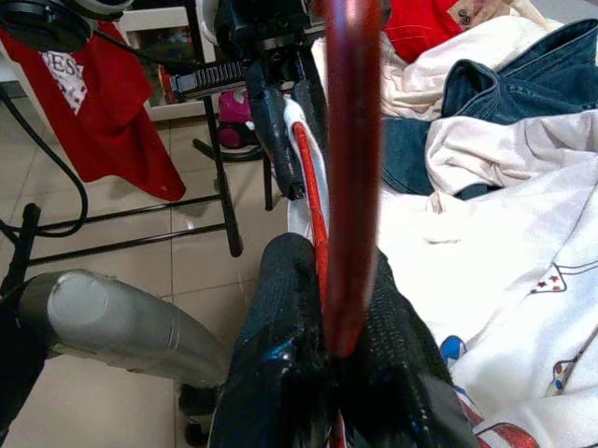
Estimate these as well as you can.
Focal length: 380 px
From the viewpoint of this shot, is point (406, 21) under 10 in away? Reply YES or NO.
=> NO.
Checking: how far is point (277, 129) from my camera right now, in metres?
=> 0.179 m.
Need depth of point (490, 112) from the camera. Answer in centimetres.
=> 41.1 cm.
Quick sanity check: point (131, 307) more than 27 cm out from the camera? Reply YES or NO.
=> YES.
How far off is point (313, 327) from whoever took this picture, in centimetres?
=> 6.2 cm.
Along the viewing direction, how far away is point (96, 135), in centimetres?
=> 89.0 cm.
